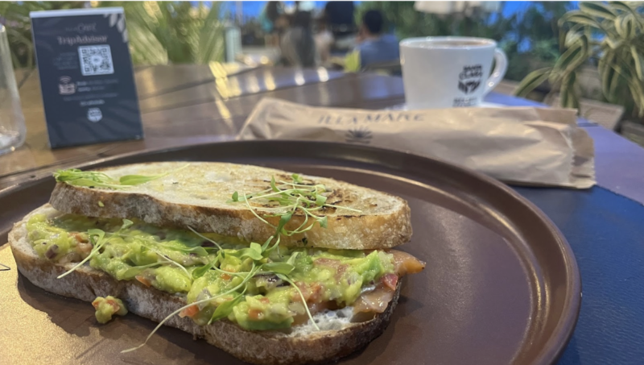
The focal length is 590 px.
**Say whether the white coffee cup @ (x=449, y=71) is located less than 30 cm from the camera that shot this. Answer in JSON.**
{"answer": false}

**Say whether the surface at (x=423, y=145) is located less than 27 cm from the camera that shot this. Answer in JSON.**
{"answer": false}

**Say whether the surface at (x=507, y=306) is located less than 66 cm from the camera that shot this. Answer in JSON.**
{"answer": true}

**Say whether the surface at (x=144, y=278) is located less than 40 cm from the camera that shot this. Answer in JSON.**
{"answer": true}

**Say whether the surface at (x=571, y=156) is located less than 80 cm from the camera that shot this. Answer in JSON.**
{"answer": true}

